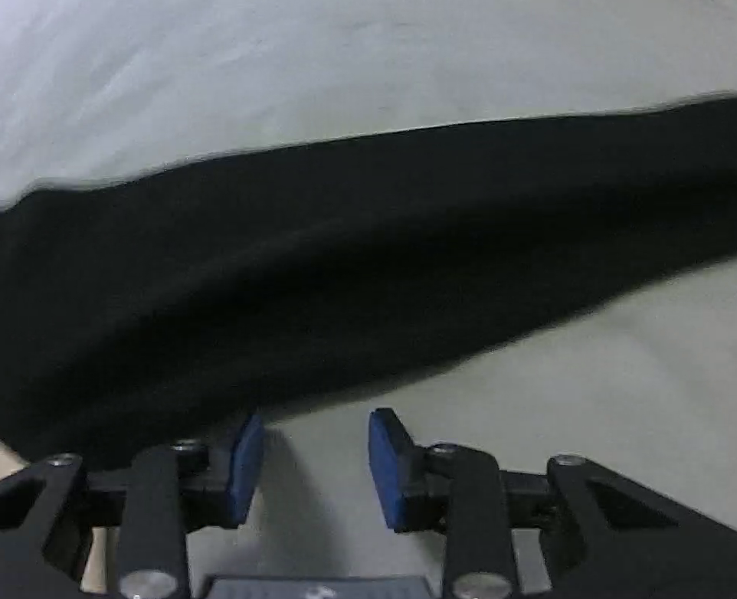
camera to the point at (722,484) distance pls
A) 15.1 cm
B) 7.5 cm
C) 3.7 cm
A) 15.1 cm
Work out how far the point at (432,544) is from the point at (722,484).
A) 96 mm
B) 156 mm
A) 96 mm
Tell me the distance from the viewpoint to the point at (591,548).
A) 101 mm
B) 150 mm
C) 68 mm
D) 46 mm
C) 68 mm
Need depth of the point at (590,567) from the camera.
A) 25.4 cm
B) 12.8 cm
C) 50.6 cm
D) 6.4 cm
D) 6.4 cm
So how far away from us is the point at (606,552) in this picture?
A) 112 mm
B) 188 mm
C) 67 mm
C) 67 mm
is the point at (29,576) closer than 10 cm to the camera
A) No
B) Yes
B) Yes
